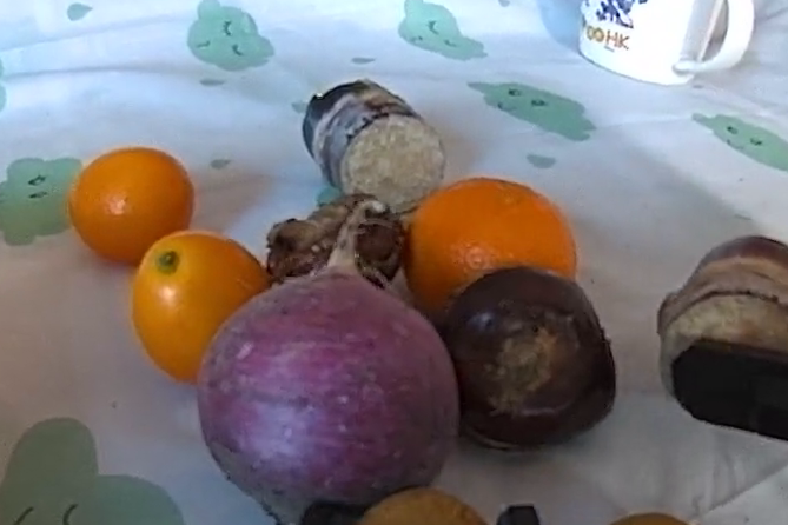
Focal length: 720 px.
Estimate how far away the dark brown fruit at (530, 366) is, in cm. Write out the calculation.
Physical size ≈ 4.1 cm
Opposite edges: (504, 267), (551, 445)
Apparent size = √((551 - 504)² + (445 - 267)²) = 184 px
Depth = focal length · physical size / apparent size = 720 · 4.1 / 184 = 16.0 cm
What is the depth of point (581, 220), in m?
0.246
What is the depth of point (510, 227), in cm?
18.2
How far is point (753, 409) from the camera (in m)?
0.137
